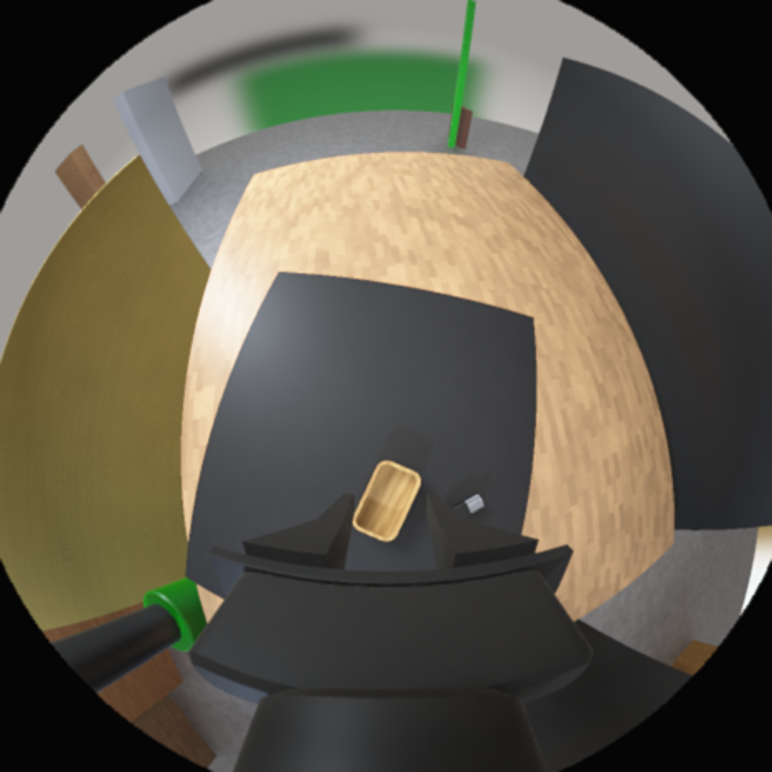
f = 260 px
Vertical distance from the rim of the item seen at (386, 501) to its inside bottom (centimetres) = 1.2
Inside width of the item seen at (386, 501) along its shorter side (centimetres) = 3.5
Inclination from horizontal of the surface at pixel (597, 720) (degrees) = 90
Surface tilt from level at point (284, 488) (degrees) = 0
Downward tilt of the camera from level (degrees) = 71
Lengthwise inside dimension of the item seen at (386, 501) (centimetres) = 6.2
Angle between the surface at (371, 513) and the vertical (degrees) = 90
